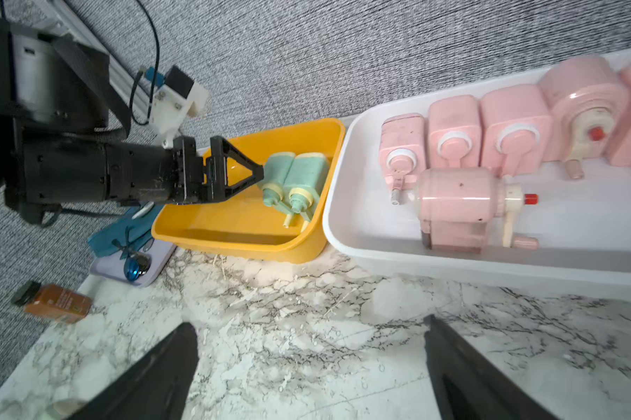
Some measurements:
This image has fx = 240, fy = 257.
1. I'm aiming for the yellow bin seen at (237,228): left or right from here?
left
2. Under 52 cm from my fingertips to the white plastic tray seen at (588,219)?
yep
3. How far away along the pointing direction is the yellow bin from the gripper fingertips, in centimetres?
33.1 cm
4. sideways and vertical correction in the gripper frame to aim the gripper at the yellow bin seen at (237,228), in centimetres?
left by 14.5 cm, down by 16.0 cm
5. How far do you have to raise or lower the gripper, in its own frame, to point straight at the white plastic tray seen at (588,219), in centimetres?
down by 2.9 cm
